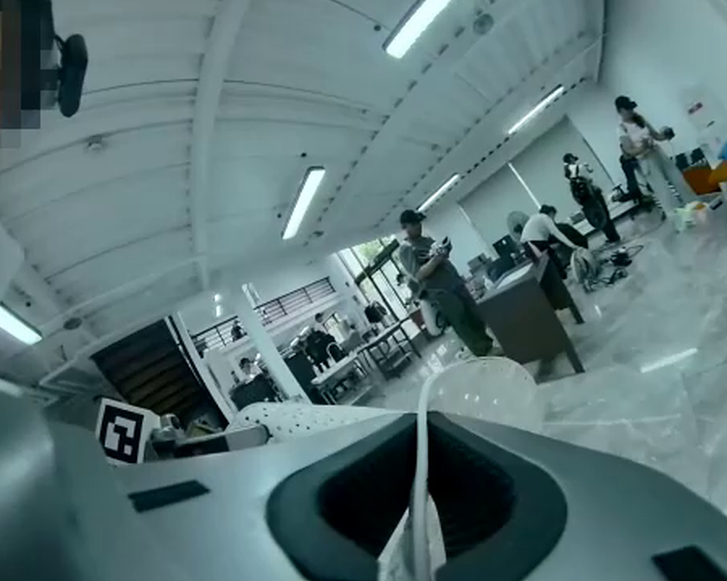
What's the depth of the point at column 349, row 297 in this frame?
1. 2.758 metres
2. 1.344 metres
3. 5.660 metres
3.
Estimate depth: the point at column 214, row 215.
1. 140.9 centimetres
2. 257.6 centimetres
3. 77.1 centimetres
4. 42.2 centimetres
2.
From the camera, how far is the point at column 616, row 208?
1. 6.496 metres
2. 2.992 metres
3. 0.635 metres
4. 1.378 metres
2.
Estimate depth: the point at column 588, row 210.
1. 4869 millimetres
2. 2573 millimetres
2.
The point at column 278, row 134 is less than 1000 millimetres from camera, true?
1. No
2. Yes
1.
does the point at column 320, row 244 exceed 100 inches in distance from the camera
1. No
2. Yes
2.
